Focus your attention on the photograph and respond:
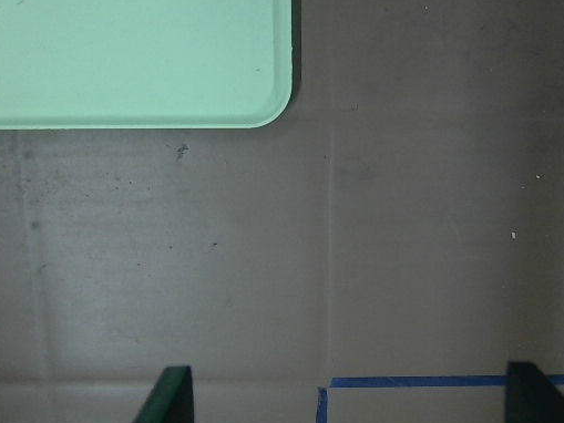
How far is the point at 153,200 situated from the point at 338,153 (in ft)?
0.52

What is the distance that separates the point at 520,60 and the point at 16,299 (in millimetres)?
466

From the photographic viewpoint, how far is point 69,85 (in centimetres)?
41.2

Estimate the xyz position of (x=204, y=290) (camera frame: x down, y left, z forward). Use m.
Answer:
(0.068, 0.066, 0.449)

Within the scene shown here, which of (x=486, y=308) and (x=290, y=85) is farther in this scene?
(x=486, y=308)

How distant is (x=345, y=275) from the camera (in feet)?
1.45

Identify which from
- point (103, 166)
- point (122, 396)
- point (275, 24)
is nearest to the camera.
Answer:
point (275, 24)

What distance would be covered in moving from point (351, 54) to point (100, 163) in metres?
0.22

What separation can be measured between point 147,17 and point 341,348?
31.8 cm

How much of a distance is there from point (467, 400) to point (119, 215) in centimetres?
34.6

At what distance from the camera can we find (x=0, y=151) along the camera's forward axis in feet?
1.41

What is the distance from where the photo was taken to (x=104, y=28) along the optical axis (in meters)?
0.40

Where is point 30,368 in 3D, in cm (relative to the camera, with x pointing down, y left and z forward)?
(13.9, 22.2, 47.3)

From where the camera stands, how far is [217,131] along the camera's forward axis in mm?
418

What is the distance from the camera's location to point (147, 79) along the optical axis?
0.41m

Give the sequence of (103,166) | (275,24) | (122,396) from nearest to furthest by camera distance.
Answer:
(275,24)
(103,166)
(122,396)

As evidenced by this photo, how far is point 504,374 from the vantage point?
1.499 feet

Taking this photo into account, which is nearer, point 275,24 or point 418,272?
point 275,24

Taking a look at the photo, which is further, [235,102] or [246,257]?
[246,257]

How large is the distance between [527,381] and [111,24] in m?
0.38

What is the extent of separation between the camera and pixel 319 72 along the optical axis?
40.4cm

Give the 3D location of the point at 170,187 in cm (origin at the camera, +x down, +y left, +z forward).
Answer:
(-2.0, 9.2, 43.0)

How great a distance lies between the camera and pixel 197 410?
0.47 m
